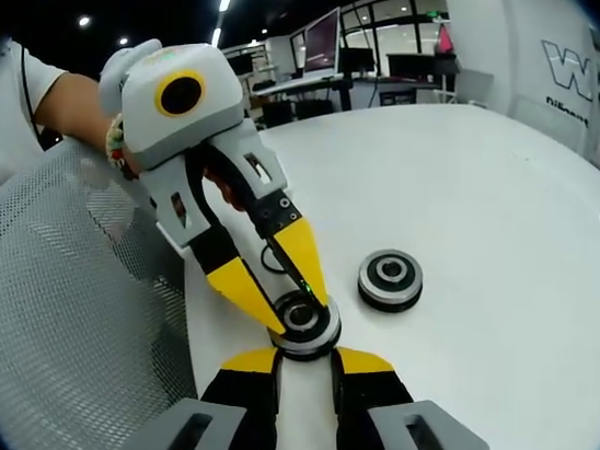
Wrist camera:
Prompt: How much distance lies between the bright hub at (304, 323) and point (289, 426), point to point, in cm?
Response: Approximately 6.0 centimeters.

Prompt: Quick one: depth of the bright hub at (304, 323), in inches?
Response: The camera is 4.6 inches from the bright hub at (304, 323).

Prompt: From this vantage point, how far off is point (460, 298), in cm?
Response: Depth: 12.7 centimeters.

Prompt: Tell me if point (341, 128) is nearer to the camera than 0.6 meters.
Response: yep

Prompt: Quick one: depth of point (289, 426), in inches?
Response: Point (289, 426) sits about 3.4 inches away.

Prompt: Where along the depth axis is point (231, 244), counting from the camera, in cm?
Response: Point (231, 244) sits about 11.6 centimeters away.

